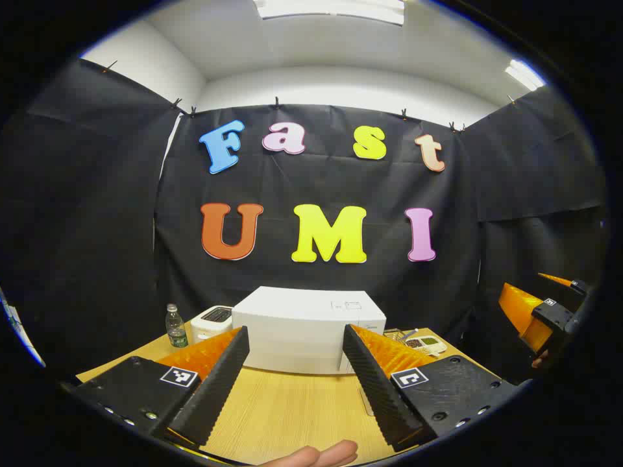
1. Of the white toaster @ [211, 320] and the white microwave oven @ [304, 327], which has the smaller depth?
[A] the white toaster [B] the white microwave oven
[B] the white microwave oven
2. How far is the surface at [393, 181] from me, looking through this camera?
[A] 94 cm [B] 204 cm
[A] 94 cm
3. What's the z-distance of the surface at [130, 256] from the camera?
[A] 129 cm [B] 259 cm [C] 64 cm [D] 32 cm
[C] 64 cm
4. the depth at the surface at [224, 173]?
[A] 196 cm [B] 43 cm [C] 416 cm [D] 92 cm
[D] 92 cm
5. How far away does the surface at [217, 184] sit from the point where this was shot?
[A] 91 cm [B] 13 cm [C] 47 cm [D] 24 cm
[A] 91 cm
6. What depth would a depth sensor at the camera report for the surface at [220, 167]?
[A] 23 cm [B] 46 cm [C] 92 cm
[C] 92 cm
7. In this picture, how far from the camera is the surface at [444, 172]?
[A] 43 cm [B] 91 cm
[B] 91 cm
